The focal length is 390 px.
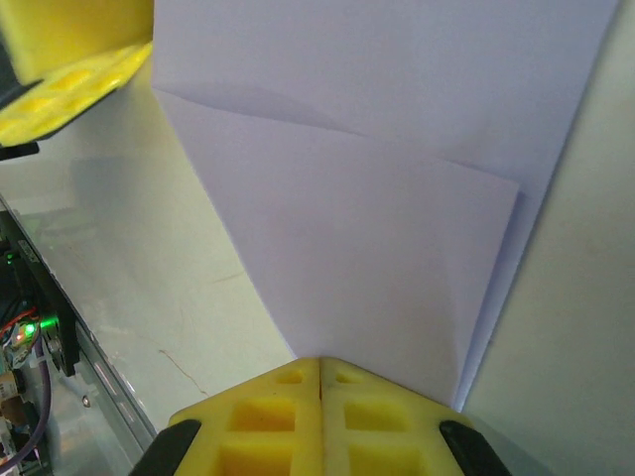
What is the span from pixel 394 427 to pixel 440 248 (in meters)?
0.035

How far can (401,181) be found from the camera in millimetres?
68

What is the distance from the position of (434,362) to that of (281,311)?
0.143ft

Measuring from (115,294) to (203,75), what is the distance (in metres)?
0.143

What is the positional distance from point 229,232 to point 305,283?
3.1 cm

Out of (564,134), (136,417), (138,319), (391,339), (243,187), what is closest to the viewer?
(564,134)

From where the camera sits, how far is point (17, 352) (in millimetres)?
341

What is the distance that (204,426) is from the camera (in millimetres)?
62

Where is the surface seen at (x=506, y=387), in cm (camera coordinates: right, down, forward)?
(3.1, 2.5, 6.3)

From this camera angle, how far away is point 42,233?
303mm

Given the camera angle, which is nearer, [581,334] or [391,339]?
[581,334]

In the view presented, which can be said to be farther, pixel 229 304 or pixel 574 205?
pixel 229 304

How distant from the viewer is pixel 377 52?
0.216 ft

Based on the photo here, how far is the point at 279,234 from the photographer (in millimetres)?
96

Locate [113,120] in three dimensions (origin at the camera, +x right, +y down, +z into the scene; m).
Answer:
(-0.079, -0.046, 0.151)

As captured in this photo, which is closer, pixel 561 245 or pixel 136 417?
pixel 561 245

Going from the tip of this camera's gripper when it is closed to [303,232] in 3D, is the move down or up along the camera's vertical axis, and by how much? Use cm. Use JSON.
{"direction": "up", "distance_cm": 3.5}

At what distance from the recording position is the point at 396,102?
6.6 cm

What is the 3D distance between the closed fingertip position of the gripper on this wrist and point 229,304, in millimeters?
41

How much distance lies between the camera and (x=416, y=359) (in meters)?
0.075

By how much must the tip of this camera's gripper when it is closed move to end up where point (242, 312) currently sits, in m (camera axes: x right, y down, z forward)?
(-0.023, -0.011, 0.023)

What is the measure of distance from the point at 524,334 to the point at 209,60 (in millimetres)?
93

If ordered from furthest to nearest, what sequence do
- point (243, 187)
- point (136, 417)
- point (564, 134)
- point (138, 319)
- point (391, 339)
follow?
point (136, 417) → point (138, 319) → point (243, 187) → point (391, 339) → point (564, 134)

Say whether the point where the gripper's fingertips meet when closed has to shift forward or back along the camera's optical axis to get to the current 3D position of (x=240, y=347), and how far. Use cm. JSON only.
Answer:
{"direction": "forward", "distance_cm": 2.9}

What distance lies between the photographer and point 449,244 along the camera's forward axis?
6.5cm

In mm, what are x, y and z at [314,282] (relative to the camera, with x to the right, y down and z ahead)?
(0, 10, 91)

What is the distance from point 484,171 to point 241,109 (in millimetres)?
61
